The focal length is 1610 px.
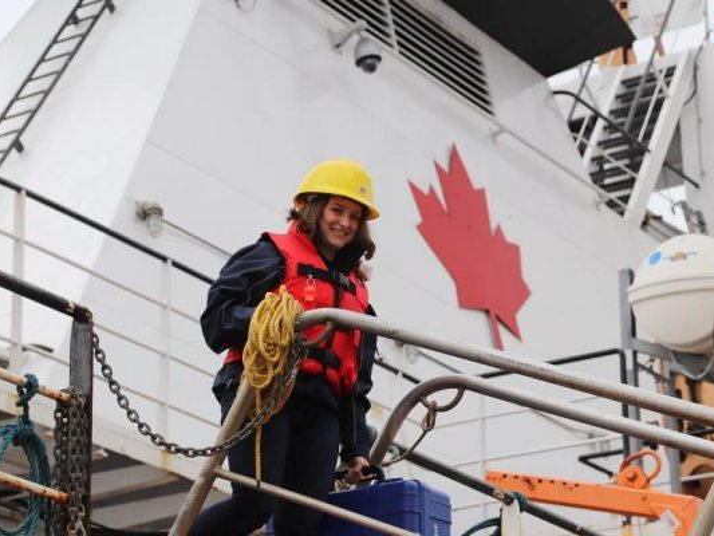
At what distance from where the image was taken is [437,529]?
4.58 metres

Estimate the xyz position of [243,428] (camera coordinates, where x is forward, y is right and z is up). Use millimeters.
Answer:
(4441, -315, -442)

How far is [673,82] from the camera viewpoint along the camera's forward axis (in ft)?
48.9

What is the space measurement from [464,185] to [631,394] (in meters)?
6.65

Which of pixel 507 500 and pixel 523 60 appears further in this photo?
pixel 523 60

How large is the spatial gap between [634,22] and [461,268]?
6984mm

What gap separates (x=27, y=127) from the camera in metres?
8.60

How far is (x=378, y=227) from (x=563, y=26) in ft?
11.7

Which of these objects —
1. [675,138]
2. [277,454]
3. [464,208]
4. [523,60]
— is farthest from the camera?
[675,138]

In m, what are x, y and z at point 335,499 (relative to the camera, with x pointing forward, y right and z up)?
(4.69, -0.06, -0.67)

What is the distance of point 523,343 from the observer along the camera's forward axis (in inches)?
419

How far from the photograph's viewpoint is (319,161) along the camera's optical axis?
9.27 meters

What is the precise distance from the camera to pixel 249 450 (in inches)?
177

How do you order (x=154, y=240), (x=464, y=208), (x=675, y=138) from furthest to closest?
(x=675, y=138) → (x=464, y=208) → (x=154, y=240)

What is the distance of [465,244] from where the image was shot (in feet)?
34.0

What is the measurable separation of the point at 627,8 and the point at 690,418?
1286 centimetres

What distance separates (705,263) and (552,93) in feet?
14.8

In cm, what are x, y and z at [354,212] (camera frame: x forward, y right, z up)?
(482, -1, 17)

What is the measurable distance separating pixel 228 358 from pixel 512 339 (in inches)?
237

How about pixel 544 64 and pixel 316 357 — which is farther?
pixel 544 64

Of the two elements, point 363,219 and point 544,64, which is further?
point 544,64

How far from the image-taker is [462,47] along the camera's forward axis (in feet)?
38.7

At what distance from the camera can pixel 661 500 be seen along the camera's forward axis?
6.97 metres
